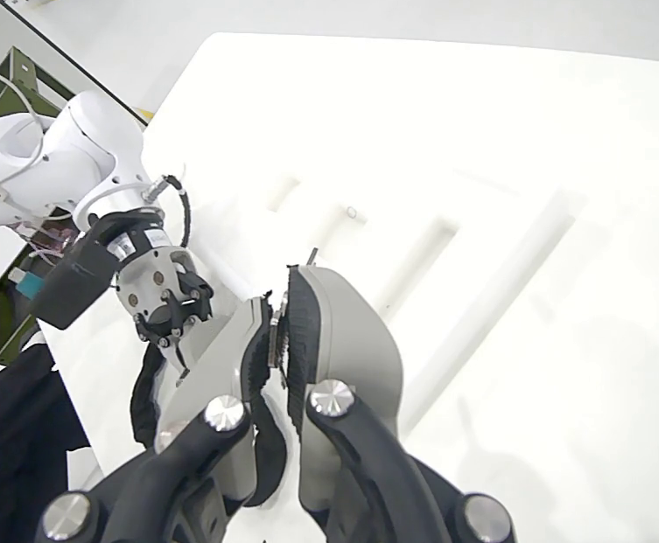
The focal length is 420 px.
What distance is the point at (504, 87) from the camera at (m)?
0.376
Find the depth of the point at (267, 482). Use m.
0.329
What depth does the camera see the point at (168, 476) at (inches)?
2.8
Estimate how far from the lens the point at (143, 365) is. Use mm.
451
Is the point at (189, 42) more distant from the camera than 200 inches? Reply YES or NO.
NO
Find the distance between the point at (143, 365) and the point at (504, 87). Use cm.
45.4
